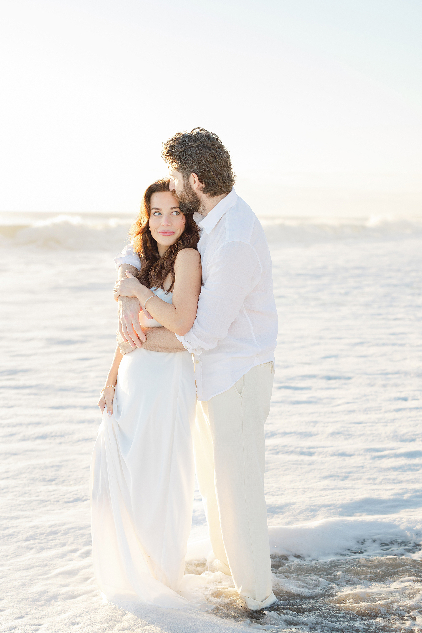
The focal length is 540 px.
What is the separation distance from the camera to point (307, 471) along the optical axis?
13.0ft

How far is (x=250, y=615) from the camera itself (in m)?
2.46

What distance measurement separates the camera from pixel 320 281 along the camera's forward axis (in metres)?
12.7

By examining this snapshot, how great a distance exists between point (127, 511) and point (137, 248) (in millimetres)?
1297

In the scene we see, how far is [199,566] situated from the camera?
9.45 feet

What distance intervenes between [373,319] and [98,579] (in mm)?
7014

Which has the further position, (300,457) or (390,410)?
(390,410)

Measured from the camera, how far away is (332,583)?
108 inches

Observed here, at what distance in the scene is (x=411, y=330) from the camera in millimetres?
7910

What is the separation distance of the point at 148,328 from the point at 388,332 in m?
5.95

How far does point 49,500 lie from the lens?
354cm

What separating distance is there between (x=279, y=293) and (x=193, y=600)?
8.75m

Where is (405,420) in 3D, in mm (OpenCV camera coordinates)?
(1714, 919, 4770)

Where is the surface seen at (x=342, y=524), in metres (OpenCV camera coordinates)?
(0.79, 1.26, 3.26)

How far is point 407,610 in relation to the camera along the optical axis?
2.50 metres

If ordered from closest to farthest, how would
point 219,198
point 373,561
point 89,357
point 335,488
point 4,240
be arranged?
point 219,198 < point 373,561 < point 335,488 < point 89,357 < point 4,240

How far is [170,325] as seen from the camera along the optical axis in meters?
2.38

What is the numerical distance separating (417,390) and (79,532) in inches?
145

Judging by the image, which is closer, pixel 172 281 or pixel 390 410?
pixel 172 281

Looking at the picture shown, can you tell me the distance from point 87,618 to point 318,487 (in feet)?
6.05

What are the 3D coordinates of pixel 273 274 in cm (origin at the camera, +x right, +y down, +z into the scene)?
(163, -109, 1400)

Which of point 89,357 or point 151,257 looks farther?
point 89,357

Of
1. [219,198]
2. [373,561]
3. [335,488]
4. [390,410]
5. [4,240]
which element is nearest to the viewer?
[219,198]
